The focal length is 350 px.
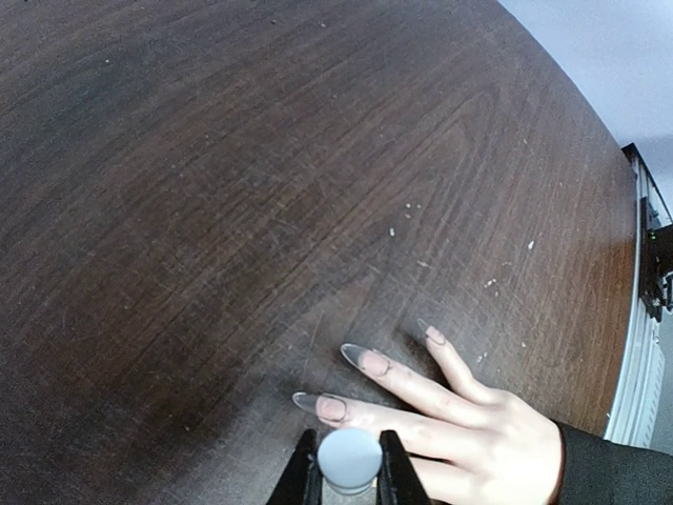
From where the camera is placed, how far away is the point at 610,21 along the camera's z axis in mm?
329

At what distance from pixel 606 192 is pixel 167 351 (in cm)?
46.1

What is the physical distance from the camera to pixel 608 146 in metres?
0.397

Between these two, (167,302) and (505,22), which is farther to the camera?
(505,22)

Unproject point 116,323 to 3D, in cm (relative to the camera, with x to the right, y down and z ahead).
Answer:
(-9.5, 2.5, 12.4)

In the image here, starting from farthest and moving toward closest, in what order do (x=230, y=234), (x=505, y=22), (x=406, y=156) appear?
(x=505, y=22)
(x=406, y=156)
(x=230, y=234)

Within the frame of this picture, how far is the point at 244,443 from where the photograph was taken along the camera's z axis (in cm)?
13.3

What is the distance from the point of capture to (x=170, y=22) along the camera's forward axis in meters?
0.167

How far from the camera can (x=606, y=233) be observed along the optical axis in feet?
1.031

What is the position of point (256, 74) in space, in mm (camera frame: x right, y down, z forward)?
(-52, -110, 182)

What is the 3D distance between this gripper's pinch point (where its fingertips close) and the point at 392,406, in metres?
0.078

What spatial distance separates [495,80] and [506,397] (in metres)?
0.286

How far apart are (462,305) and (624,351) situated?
0.241 meters

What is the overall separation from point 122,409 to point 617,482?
286mm

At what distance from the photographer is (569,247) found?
0.881ft

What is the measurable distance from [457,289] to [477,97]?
0.586 feet

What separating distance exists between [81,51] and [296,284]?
187 mm

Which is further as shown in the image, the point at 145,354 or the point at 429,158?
the point at 429,158

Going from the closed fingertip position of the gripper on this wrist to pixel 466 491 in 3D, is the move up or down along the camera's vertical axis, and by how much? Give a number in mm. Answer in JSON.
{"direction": "down", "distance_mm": 55}

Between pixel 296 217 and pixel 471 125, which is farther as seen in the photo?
pixel 471 125

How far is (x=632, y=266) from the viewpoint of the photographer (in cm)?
33.3

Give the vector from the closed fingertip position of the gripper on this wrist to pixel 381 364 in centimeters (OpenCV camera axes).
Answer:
(1.4, -1.0, 5.3)

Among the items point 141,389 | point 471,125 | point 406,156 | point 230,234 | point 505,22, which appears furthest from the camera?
point 505,22

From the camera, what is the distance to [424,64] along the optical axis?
0.249 meters

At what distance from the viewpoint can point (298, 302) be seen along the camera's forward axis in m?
0.159

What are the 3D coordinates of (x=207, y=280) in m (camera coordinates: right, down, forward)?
(-0.059, 0.007, 0.145)

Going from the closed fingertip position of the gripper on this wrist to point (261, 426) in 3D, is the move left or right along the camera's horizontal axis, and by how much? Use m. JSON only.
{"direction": "left", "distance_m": 0.037}
